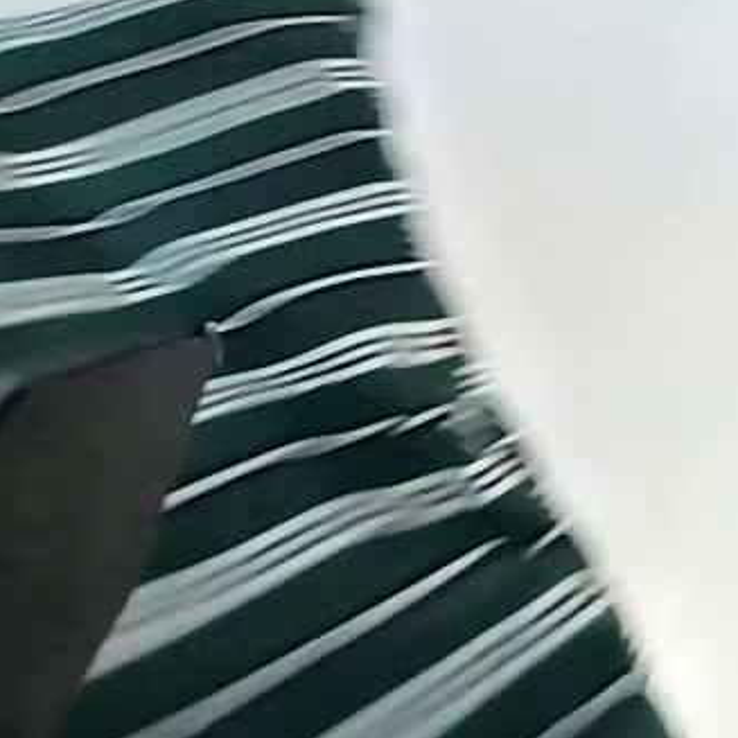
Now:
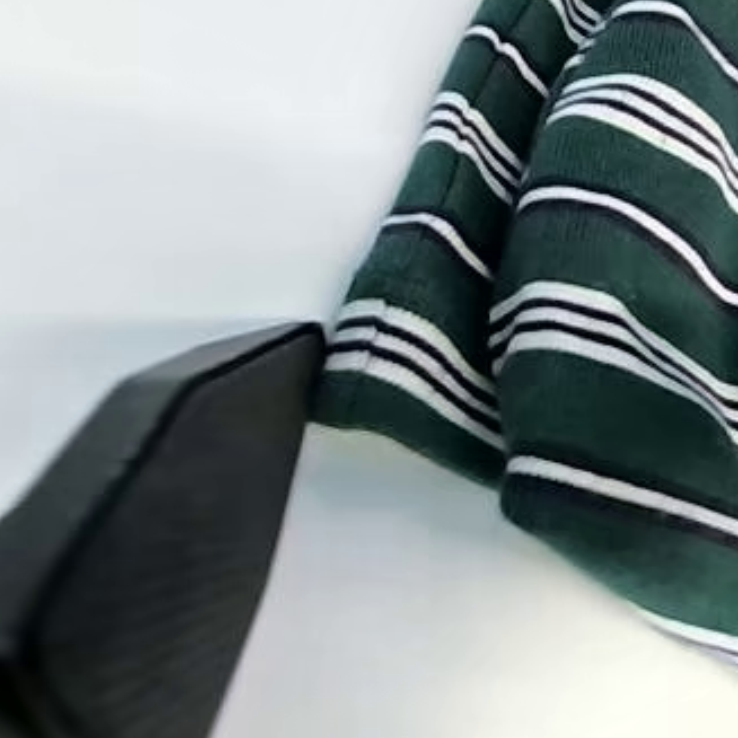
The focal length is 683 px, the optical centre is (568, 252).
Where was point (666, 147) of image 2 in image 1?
out of view
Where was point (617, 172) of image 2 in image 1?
out of view
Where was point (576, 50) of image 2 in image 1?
out of view
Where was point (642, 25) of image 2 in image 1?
out of view
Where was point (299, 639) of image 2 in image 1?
out of view
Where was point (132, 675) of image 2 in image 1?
on the gripper
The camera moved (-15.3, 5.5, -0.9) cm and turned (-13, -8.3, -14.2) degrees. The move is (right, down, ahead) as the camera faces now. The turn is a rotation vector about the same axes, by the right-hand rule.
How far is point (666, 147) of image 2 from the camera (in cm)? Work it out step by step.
Same point in image 1: out of view, so can't triangulate
Depth ≈ 10.2 cm
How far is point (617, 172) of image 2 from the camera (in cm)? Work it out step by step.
Same point in image 1: out of view, so can't triangulate
Depth ≈ 10.0 cm
